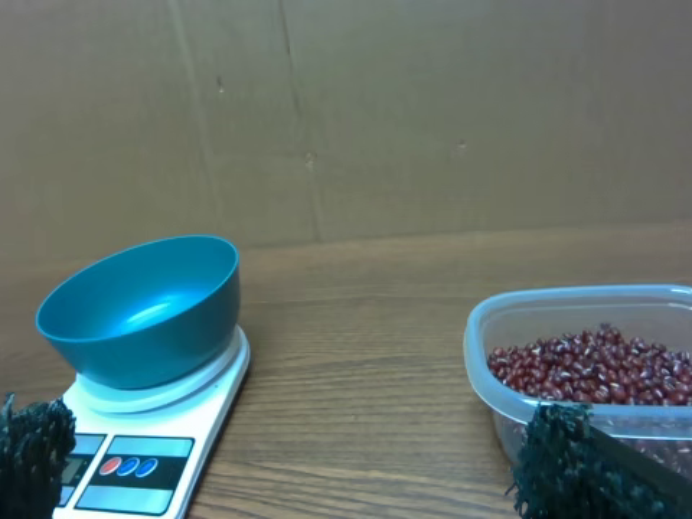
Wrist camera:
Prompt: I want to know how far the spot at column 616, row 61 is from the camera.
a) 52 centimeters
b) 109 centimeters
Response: a) 52 centimeters

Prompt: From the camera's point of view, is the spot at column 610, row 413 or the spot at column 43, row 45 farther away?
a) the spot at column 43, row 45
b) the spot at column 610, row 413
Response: a) the spot at column 43, row 45

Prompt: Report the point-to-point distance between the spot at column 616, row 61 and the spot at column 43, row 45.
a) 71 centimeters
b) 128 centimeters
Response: a) 71 centimeters

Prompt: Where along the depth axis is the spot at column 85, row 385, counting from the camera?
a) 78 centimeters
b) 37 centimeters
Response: b) 37 centimeters

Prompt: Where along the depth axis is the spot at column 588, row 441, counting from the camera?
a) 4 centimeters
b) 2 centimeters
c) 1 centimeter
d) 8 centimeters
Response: d) 8 centimeters

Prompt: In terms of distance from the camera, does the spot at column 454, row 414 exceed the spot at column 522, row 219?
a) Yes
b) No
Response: b) No

